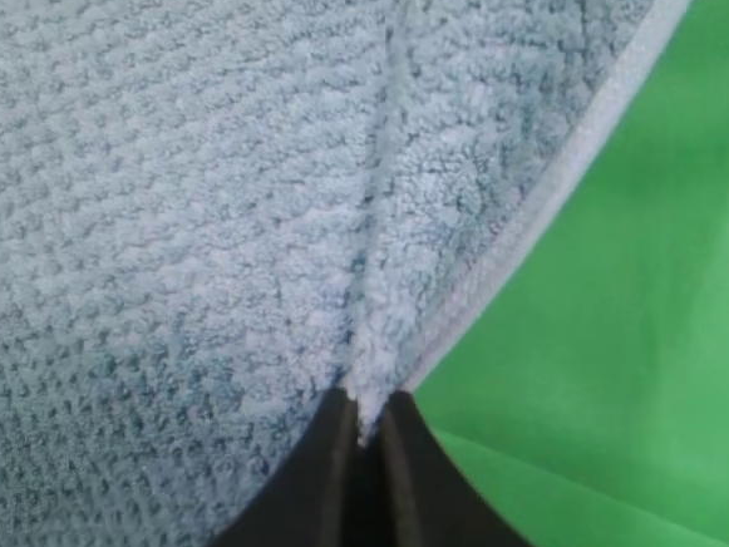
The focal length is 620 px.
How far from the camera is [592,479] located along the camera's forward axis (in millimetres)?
173

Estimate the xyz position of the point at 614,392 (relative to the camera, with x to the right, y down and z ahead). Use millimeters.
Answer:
(68, 32, 169)

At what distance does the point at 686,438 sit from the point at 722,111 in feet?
0.283

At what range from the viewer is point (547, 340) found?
0.558ft

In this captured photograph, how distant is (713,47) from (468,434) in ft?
0.393

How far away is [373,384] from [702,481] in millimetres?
108

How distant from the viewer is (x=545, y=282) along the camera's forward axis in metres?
0.168

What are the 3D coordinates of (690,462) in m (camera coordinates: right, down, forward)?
(0.088, 0.051, 0.169)

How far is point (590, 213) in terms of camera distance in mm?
165

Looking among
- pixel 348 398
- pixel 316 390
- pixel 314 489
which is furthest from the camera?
pixel 316 390

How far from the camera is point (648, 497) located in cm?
17.1

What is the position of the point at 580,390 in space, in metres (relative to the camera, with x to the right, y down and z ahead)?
(0.059, 0.032, 0.171)

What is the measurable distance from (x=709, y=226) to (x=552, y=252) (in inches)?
1.55

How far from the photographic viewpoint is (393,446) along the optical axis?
0.095 m

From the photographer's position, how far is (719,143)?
0.158m

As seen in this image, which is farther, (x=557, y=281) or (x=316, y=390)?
(x=557, y=281)

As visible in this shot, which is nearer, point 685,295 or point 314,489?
point 314,489

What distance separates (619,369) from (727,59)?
84 mm

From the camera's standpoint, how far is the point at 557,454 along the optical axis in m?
0.173

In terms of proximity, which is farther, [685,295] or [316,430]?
[685,295]

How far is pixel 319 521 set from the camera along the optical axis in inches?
2.97

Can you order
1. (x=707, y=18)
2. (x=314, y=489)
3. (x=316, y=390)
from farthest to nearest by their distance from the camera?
1. (x=707, y=18)
2. (x=316, y=390)
3. (x=314, y=489)
